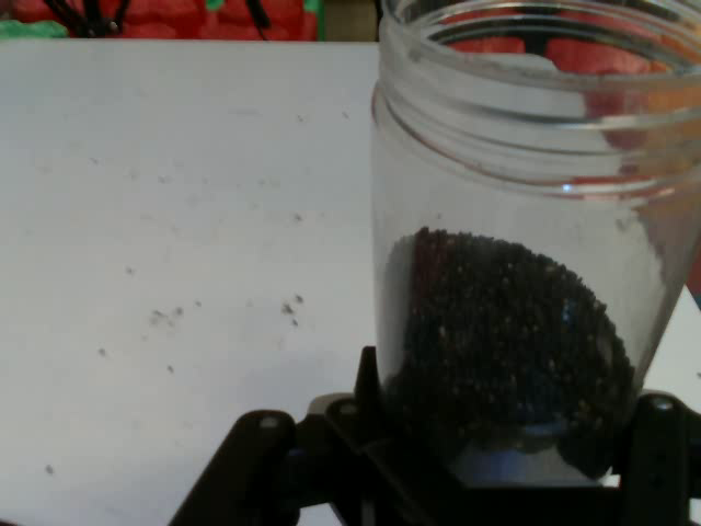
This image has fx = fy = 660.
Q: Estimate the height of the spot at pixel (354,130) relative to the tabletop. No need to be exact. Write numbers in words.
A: zero centimetres
